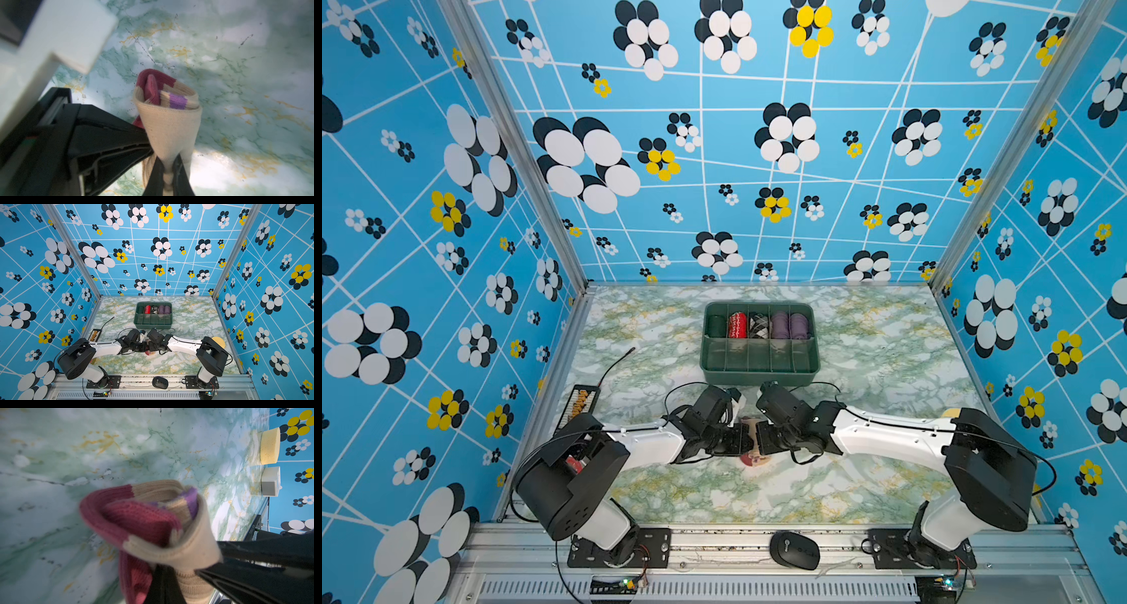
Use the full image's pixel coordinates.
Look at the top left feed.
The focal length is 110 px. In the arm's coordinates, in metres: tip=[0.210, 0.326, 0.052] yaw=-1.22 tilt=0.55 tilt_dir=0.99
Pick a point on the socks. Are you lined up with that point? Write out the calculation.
Socks: at (167, 118)
Where the gripper would land: (175, 138)
Offset right in the picture ≈ 0.009 m, ignoring height (the point only appears left of the landing spot because of the viewpoint)
Offset up in the picture ≈ 0.035 m
Picture right, in the arm's axes = (cos(yaw), sin(yaw)) = (cos(-1.22), sin(-1.22)) = (0.344, -0.939)
Picture up, in the arm's axes = (-sin(yaw), cos(yaw)) = (0.939, 0.344)
Move = offset right × picture right + offset up × picture up = 0.009 × (0.344, -0.939) + 0.035 × (0.939, 0.344) = (0.036, 0.004) m
Target = tip + move = (0.210, 0.326) + (0.036, 0.004) = (0.246, 0.330) m
Distance to move = √(0.036² + 0.004²) = 0.036 m
Lined up (within 0.02 m)? 0.036 ≥ 0.02, so no
